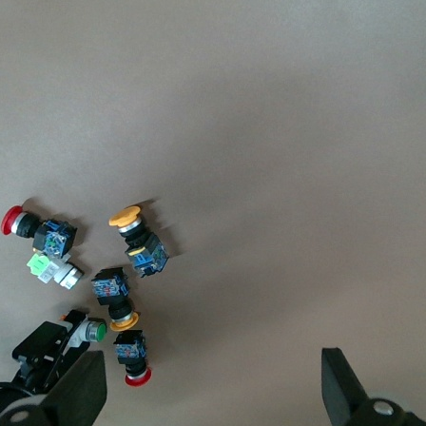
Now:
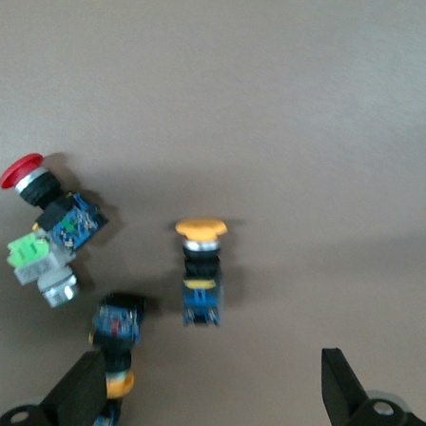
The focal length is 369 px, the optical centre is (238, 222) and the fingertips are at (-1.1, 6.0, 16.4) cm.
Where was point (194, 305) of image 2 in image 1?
[140, 265]
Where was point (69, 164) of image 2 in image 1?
[38, 203]
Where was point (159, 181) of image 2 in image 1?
[92, 194]
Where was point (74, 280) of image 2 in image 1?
[74, 271]
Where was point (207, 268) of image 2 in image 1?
[138, 239]
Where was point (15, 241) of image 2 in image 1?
[29, 261]
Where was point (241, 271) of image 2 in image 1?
[167, 230]
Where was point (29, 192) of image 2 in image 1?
[19, 231]
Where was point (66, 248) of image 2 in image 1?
[57, 255]
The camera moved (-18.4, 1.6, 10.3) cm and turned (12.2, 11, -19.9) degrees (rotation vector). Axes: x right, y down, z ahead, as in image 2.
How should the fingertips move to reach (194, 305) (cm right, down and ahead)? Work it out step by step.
Match in image 1: (140, 265)
Lens distortion: small
Corrected for the turn = (140, 265) rotated by (-12.2, -11, 19.9) degrees = (30, 299)
Parallax in x = 30 - 194 = -164 px
Pixels from centre = 30 - 238 = -208 px
Depth = (focal length * move right - pixels from centre * move ahead) / parallax = (369 * (-18.4) - (-208) * 10.3) / (-164) = (-6789.6 - (-2142.4)) / (-164) = -4647.2 / (-164) = 28.3 cm
Right of the camera = (x - centre x) * depth / focal length = (194 - 238) * 28.3 / 369 = -3.4 cm
Down from the camera = (y - centre y) * depth / focal length = (305 - 222) * 28.3 / 369 = 6.4 cm
Offset = (right, down, depth) - fingertips = (-3.4, 6.4, 28.3) - (-1.1, 6.0, 16.4) = (-2.3, 0.4, 11.9) cm
Would the fingertips close on that exact spot? no
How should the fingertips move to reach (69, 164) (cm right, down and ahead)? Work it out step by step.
Match in image 1: (38, 203)
Lens distortion: small
Corrected for the turn = (38, 203) rotated by (-12.2, -11, 19.9) degrees = (-54, 194)
Parallax in x = -54 - 69 = -123 px
Pixels from centre = -54 - 238 = -292 px
Depth = (focal length * move right - pixels from centre * move ahead) / parallax = (369 * (-18.4) - (-292) * 10.3) / (-123) = (-6789.6 - (-3007.6)) / (-123) = -3782 / (-123) = 30.7 cm
Right of the camera = (x - centre x) * depth / focal length = (69 - 238) * 30.7 / 369 = -14.1 cm
Down from the camera = (y - centre y) * depth / focal length = (164 - 222) * 30.7 / 369 = -4.8 cm
Offset = (right, down, depth) - fingertips = (-14.1, -4.8, 30.7) - (-1.1, 6.0, 16.4) = (-13.0, -10.8, 14.3) cm
Would the fingertips close on that exact spot? no
